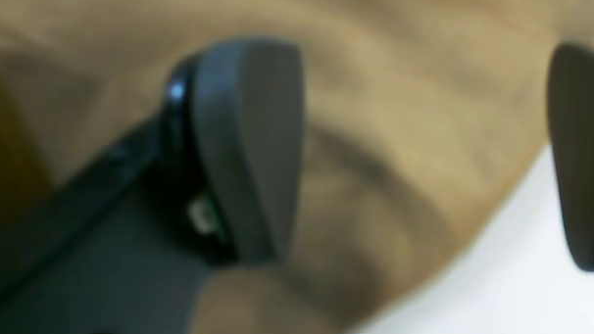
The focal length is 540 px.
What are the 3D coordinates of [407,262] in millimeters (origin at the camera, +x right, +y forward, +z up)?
(35, 167, -30)

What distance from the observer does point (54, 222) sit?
75mm

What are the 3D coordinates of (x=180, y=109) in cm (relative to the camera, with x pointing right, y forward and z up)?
(-1.6, 8.5, 0.9)

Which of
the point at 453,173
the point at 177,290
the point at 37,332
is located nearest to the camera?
the point at 37,332

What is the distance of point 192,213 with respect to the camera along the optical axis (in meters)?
0.09

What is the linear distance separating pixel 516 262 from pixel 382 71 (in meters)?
0.08

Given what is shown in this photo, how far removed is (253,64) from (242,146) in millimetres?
14

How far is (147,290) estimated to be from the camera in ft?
0.28

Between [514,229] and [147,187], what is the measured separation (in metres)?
0.13

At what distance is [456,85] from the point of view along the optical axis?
0.591 feet

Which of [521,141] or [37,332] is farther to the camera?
[521,141]

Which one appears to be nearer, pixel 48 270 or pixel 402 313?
pixel 48 270

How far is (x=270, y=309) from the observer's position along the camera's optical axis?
17.4 cm

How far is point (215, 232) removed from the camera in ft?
0.31

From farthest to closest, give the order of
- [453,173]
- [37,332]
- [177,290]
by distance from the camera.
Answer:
1. [453,173]
2. [177,290]
3. [37,332]

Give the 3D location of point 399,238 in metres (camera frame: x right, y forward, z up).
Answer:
(0.032, 0.167, -0.022)

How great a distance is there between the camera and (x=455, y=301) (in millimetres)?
170

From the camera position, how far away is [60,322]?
69 mm

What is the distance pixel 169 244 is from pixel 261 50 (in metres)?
0.03

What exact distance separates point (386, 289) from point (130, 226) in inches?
4.15

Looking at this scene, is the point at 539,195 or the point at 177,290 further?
the point at 539,195

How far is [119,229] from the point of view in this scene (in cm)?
7.8

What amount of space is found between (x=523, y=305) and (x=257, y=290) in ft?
0.28
